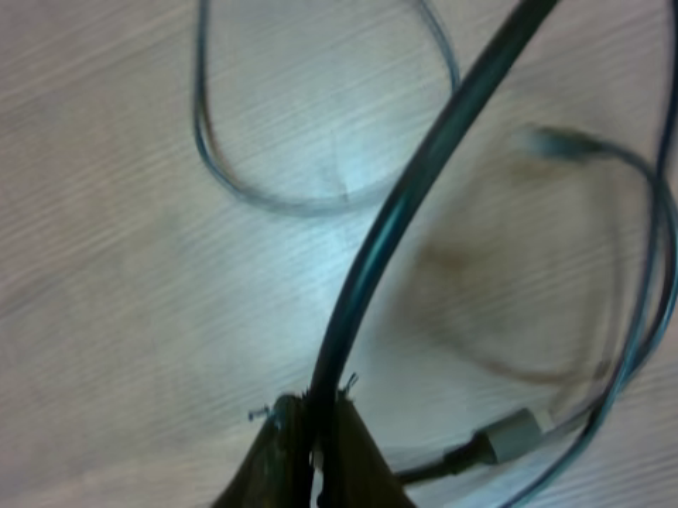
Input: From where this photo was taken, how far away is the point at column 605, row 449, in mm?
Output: ~226 mm
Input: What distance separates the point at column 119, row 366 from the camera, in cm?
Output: ~25.8 cm
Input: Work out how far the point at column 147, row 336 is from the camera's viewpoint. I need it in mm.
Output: ~254 mm
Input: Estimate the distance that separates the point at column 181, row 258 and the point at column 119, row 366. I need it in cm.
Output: ~7.4 cm
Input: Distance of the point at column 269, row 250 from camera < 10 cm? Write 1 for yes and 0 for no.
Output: 0
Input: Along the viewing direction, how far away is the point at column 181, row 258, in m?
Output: ~0.247 m
